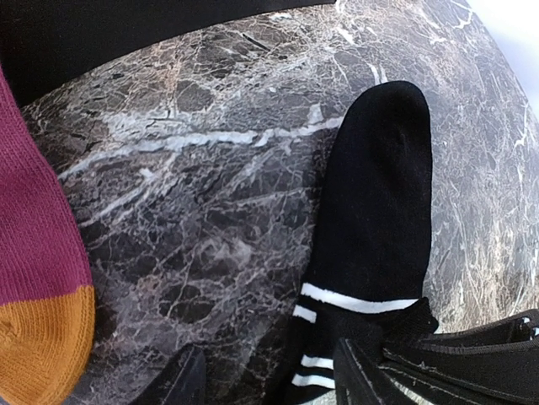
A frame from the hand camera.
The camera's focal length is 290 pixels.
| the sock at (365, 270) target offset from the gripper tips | 4.3 cm right; 1.1 cm up; 3.6 cm forward |
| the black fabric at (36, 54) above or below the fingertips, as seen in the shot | above |
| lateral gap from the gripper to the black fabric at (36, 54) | 8.8 cm left |
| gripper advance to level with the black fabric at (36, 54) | 2.9 cm |
